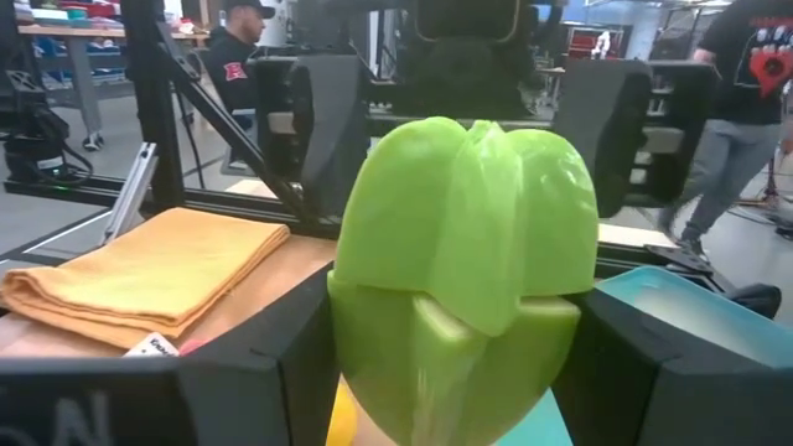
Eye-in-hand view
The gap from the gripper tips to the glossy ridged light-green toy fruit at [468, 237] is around 39 millimetres.
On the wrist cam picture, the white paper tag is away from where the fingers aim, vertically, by 163 millimetres down.
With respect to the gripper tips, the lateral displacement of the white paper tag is 213 millimetres left.
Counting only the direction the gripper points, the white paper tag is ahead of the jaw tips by 181 millimetres.
